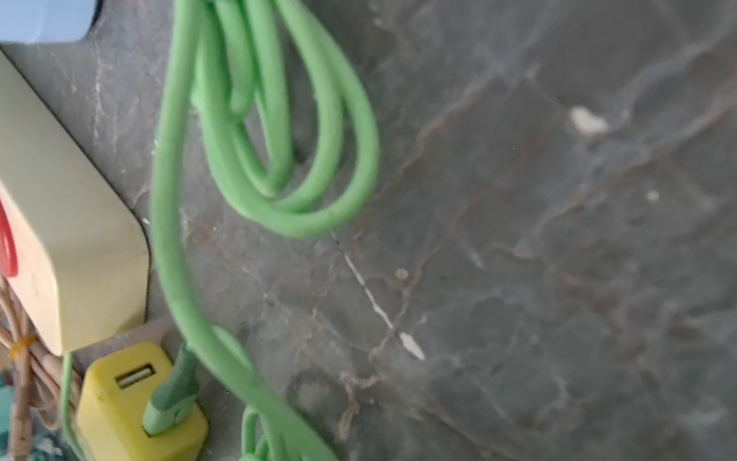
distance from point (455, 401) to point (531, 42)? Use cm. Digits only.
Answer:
5.8
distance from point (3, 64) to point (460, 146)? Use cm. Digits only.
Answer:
20.4
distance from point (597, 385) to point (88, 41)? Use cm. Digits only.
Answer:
16.1
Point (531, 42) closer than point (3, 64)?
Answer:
Yes
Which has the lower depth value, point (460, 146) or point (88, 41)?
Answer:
point (460, 146)
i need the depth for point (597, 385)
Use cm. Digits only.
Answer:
7.0
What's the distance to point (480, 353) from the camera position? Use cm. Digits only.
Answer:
8.2
